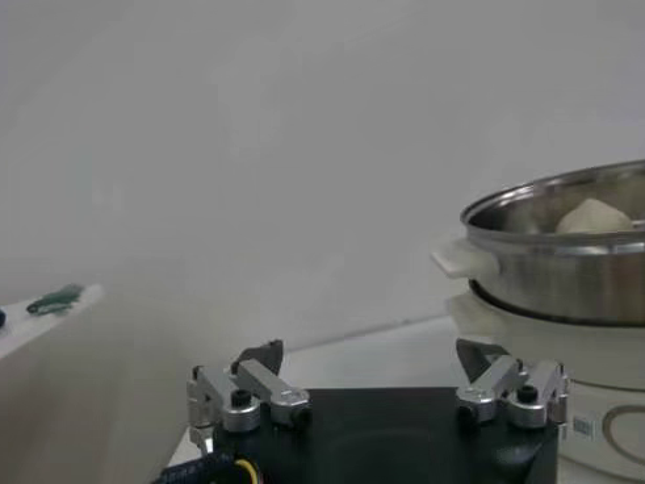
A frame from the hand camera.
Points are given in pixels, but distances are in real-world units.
Distance (point <354, 138>, point <113, 103>): 0.365 meters.
range to point <574, 272>: 0.305 meters.
depth reading for point <590, 403>: 0.330 meters.
deeper object, point <392, 111> vs point <142, 460>: Point <142, 460>.
